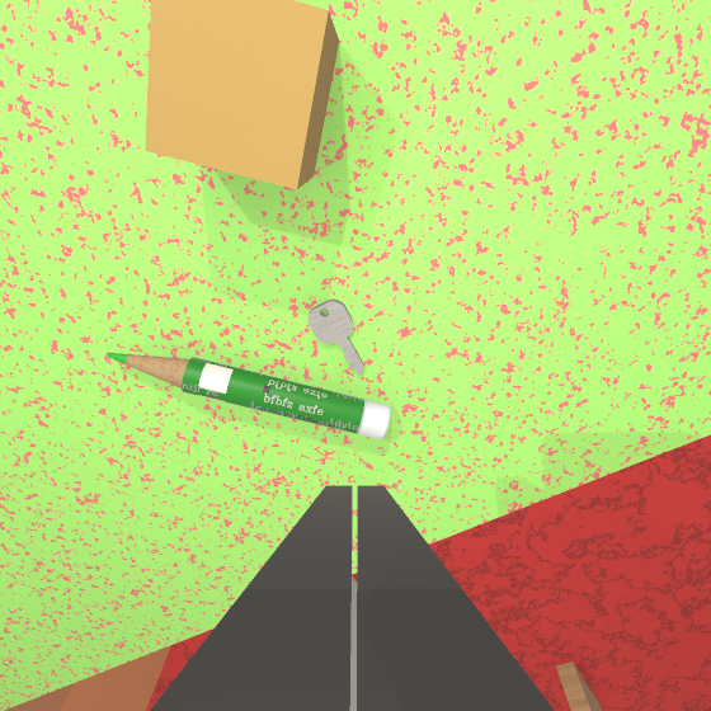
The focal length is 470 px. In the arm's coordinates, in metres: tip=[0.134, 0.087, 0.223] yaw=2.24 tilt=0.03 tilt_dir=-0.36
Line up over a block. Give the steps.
Block: at (240, 85)
Where the gripper would land: (364, 281)
Offset right in the image ≈ -0.036 m
Offset up in the image ≈ 0.071 m
Image right, in the arm's axes = (cos(yaw), sin(yaw)) = (cos(2.24), sin(2.24)) = (-0.620, 0.784)
Image up, in the arm's axes = (-sin(yaw), cos(yaw)) = (-0.784, -0.620)
Move = offset right × image right + offset up × image up = -0.036 × (-0.620, 0.784) + 0.071 × (-0.784, -0.620) = (-0.033, -0.072) m
Target = tip + move = (0.134, 0.087) + (-0.033, -0.072) = (0.101, 0.015) m
Length of the move = √((-0.033)² + (-0.072)²) = 0.079 m
Lined up to begin with (within 0.02 m)? 0.079 ≥ 0.02, so no
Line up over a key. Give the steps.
Key: at (335, 329)
Where the gripper would land: (364, 281)
Offset right in the image ≈ -0.013 m
Offset up in the image ≈ -0.021 m
Image right, in the arm's axes = (cos(yaw), sin(yaw)) = (cos(2.24), sin(2.24)) = (-0.620, 0.784)
Image up, in the arm's axes = (-sin(yaw), cos(yaw)) = (-0.784, -0.620)
Move = offset right × image right + offset up × image up = -0.013 × (-0.620, 0.784) + (-0.021) × (-0.784, -0.620) = (0.025, 0.003) m
Target = tip + move = (0.134, 0.087) + (0.025, 0.003) = (0.159, 0.090) m
Length of the move = √(0.025² + 0.003²) = 0.025 m
Lined up to begin with (within 0.02 m)? 0.025 ≥ 0.02, so no
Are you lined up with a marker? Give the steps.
Marker: at (265, 392)
Where the gripper would land: (364, 281)
Offset right in the image ≈ -0.045 m
Offset up in the image ≈ -0.049 m
Image right, in the arm's axes = (cos(yaw), sin(yaw)) = (cos(2.24), sin(2.24)) = (-0.620, 0.784)
Image up, in the arm's axes = (-sin(yaw), cos(yaw)) = (-0.784, -0.620)
Move = offset right × image right + offset up × image up = -0.045 × (-0.620, 0.784) + (-0.049) × (-0.784, -0.620) = (0.066, -0.005) m
Target = tip + move = (0.134, 0.087) + (0.066, -0.005) = (0.200, 0.082) m
Length of the move = √(0.066² + (-0.005)²) = 0.066 m
Lined up (within 0.02 m)? 0.066 ≥ 0.02, so no
